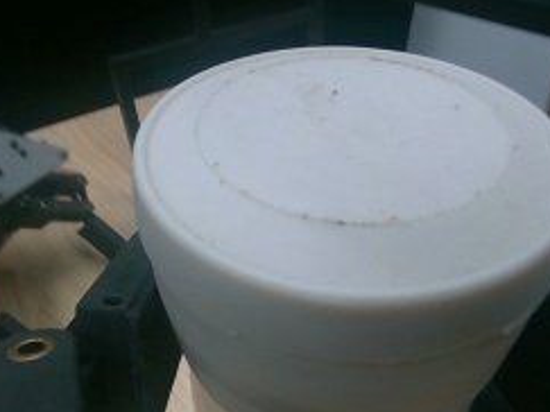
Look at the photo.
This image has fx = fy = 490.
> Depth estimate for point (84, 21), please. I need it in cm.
Roughly 109.6 cm from the viewpoint.
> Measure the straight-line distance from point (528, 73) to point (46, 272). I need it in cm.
Just about 160.5 cm.
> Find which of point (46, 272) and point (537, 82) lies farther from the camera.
Probably point (537, 82).
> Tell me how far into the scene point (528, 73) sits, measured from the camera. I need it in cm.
Around 153.7 cm.
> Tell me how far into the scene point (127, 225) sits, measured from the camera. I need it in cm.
Around 36.4 cm.
